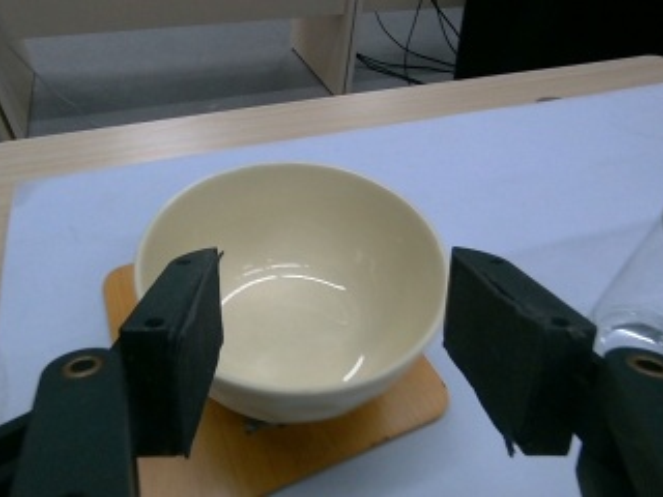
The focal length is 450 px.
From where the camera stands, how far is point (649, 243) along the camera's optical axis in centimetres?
19.4

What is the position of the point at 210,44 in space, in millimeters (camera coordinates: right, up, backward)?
(-591, 993, -2141)

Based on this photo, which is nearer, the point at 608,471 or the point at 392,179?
the point at 608,471

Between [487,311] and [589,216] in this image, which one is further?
[589,216]

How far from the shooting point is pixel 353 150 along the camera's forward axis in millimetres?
358

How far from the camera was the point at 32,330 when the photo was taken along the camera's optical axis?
0.703 ft

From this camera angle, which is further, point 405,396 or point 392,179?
point 392,179

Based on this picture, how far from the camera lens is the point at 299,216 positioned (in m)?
0.227

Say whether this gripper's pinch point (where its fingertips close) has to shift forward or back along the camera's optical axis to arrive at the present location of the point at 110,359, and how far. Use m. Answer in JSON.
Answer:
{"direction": "back", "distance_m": 0.048}

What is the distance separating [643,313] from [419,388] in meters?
0.097

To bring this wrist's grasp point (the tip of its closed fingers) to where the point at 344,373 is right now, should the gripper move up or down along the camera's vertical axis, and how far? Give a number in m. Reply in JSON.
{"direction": "down", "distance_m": 0.050}

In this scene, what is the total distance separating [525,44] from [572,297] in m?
1.495

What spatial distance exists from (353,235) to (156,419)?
16.3 cm

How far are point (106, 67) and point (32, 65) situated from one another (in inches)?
11.89

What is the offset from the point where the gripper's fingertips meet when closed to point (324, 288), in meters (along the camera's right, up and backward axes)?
(-0.005, -0.013, -0.118)

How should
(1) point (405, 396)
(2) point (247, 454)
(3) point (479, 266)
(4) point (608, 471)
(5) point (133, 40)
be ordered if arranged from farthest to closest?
(5) point (133, 40), (1) point (405, 396), (2) point (247, 454), (3) point (479, 266), (4) point (608, 471)

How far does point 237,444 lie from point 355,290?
0.090m

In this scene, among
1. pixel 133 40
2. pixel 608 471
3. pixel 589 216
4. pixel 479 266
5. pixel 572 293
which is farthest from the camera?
pixel 133 40

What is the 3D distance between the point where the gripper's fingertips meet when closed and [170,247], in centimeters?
10.1

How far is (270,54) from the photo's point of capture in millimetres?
2126

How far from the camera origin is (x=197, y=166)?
324 millimetres

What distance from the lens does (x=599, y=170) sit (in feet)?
1.210

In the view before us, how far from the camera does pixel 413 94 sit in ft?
1.576

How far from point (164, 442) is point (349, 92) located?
6.234 feet

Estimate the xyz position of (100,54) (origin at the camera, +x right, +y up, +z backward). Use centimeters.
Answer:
(-105.2, 88.4, -196.1)

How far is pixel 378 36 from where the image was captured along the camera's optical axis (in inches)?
90.18

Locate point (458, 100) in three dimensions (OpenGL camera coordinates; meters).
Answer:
(0.132, 0.154, -0.479)
